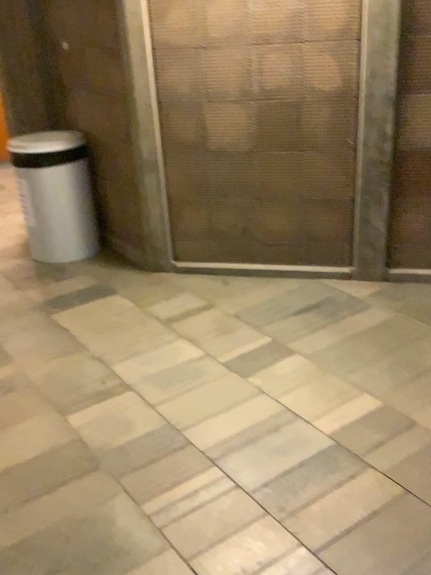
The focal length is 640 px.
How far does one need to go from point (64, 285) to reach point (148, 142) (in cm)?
93

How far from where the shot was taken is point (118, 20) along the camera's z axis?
321cm

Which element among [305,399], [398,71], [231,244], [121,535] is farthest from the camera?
[231,244]

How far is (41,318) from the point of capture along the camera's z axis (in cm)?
325

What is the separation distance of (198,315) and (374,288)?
3.05 feet

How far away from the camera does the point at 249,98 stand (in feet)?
10.5

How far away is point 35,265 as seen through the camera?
155 inches

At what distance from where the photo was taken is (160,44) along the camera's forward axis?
10.5ft

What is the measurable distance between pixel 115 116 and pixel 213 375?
66.1 inches

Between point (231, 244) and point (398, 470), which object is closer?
point (398, 470)

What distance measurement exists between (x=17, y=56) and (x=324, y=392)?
2.93 meters

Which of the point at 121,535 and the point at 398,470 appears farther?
the point at 398,470

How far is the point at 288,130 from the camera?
3230 millimetres

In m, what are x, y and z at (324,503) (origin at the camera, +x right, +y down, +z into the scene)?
(0.34, 0.67, 1.96)

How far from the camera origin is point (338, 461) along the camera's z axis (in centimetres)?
213

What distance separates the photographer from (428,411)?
2347mm

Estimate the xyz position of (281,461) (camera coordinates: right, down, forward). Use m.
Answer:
(0.23, 0.59, 2.15)

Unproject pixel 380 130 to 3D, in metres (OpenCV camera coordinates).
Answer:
(0.80, -0.76, 3.11)

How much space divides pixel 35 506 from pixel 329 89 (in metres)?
2.28

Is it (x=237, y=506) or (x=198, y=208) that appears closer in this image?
(x=237, y=506)

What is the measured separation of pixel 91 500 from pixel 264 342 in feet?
3.76

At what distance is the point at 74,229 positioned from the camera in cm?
392

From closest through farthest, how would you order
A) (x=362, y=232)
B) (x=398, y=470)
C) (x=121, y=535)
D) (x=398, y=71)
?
(x=121, y=535) → (x=398, y=470) → (x=398, y=71) → (x=362, y=232)
